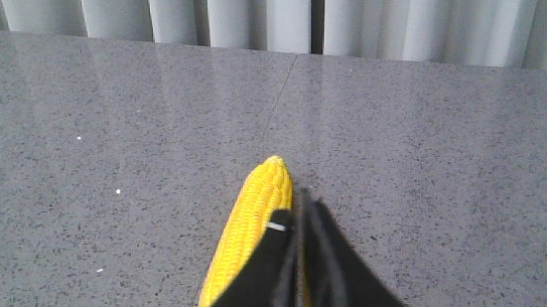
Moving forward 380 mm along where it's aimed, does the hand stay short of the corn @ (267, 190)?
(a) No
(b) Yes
(a)
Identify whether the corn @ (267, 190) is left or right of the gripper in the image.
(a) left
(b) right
(a)
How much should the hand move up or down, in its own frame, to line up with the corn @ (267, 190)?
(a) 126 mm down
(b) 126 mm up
(a)
